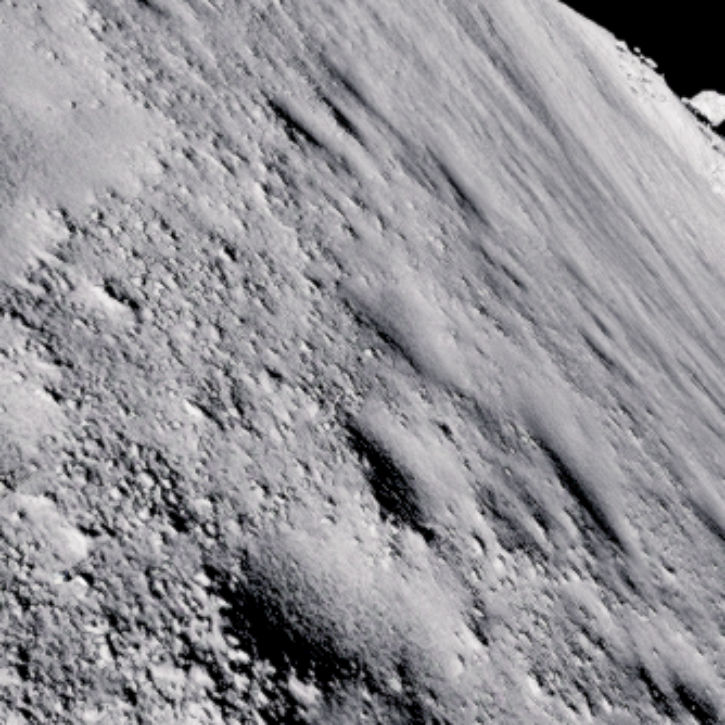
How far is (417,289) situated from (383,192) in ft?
4.12

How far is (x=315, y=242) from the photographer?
4.41m

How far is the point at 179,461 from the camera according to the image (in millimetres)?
2620

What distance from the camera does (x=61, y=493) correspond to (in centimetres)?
225

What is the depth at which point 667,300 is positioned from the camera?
14003mm

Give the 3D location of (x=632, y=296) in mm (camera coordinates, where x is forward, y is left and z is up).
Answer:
(11181, -4581, 1149)

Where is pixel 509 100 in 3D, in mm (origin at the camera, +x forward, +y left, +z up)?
(14625, -3275, 5850)

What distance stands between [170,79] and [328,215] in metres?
1.32

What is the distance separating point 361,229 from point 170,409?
265cm

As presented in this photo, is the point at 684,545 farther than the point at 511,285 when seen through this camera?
No

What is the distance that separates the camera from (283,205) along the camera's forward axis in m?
4.43

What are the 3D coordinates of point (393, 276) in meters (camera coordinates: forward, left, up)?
(4.88, -0.24, 0.63)

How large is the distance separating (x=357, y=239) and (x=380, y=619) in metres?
2.78

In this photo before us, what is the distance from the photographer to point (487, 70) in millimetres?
14891

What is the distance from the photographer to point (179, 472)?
102 inches

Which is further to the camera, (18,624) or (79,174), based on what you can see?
(79,174)

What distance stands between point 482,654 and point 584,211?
12.0 m

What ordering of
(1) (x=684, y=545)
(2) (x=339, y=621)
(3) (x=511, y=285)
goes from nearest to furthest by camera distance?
(2) (x=339, y=621) → (1) (x=684, y=545) → (3) (x=511, y=285)

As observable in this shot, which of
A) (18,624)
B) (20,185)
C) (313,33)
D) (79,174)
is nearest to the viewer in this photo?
(18,624)

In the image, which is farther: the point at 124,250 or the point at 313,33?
the point at 313,33

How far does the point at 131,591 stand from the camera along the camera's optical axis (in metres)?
2.20

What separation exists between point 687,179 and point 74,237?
139 feet

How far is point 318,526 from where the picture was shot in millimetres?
2871
